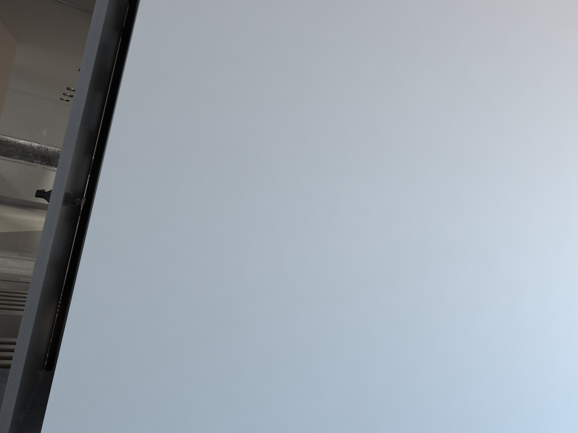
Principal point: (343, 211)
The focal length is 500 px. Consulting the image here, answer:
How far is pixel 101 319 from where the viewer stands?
53.1 inches

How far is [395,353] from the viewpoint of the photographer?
1.74 meters

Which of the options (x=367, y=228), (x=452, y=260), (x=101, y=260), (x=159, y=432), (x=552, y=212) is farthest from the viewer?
(x=552, y=212)

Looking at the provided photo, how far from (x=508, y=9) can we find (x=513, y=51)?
0.15 metres

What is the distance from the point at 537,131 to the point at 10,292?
4.11 meters

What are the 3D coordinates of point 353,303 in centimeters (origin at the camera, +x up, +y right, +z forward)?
(-31, 3, 166)

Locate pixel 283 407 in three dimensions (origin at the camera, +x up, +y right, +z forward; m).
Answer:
(-0.63, -0.19, 1.58)

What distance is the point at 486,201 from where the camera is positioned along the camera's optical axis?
186cm

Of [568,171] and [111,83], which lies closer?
[568,171]

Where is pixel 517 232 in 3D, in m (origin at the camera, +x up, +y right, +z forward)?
(-0.08, 0.68, 1.93)

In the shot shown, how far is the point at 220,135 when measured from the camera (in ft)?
4.75

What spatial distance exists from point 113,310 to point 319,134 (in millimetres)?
787

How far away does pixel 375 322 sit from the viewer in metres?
1.70

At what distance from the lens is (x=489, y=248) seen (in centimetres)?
188

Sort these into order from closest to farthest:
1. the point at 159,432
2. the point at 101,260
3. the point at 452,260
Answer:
the point at 101,260 → the point at 159,432 → the point at 452,260

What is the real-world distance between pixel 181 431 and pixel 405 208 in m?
0.99

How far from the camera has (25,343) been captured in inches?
70.5

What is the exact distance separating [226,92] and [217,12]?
0.23 m

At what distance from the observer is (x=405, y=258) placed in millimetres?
1730

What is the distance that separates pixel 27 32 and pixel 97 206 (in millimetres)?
5702

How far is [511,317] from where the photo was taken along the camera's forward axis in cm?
195

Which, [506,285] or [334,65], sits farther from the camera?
[506,285]
